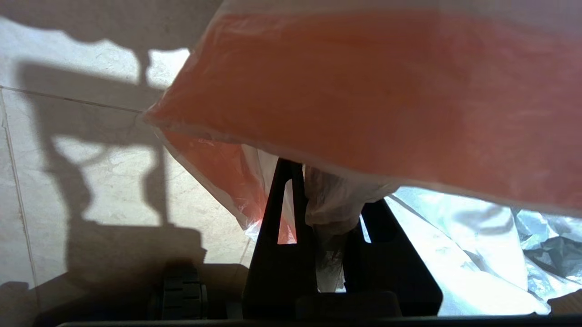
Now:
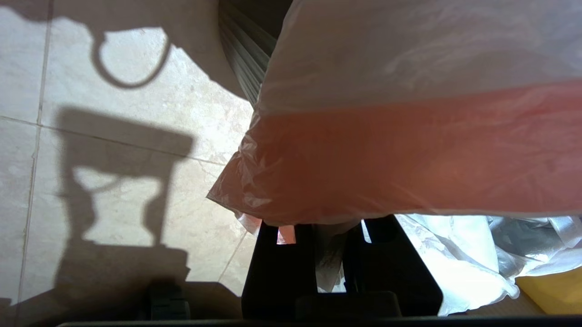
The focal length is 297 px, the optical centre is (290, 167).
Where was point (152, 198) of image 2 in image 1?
[148, 170]
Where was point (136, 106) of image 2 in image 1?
[105, 56]
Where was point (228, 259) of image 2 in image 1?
[247, 238]
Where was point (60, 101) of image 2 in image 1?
[14, 55]
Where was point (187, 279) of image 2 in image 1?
[205, 261]
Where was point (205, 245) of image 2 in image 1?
[218, 223]
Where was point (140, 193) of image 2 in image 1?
[133, 165]
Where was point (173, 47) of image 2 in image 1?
out of view
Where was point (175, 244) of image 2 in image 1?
[185, 223]
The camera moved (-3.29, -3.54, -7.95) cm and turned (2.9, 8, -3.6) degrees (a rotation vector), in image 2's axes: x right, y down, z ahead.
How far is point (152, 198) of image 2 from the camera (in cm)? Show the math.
In image 1: (148, 170)
Lens distortion: small
Corrected for the turn = (148, 170) rotated by (-2.9, -8, 3.6) degrees = (92, 175)
Parallax in x = 92 − 152 = -60 px
Pixels from centre = 92 − 290 = -198 px
Depth = (focal length × move right − pixels from centre × move ahead) ÷ parallax = (297 × (-3.29) − (-198) × (-7.95)) ÷ (-60) = (-977.13 − 1574.1) ÷ (-60) = -2551.23 ÷ (-60) = 42.5 cm
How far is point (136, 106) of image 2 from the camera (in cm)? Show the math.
In image 1: (105, 56)
Lens distortion: small
Corrected for the turn = (105, 56) rotated by (-2.9, -8, 3.6) degrees = (54, 49)
Parallax in x = 54 − 136 = -82 px
Pixels from centre = 54 − 290 = -236 px
Depth = (focal length × move right − pixels from centre × move ahead) ÷ parallax = (297 × (-3.29) − (-236) × (-7.95)) ÷ (-82) = (-977.13 − 1876.2) ÷ (-82) = -2853.33 ÷ (-82) = 34.8 cm
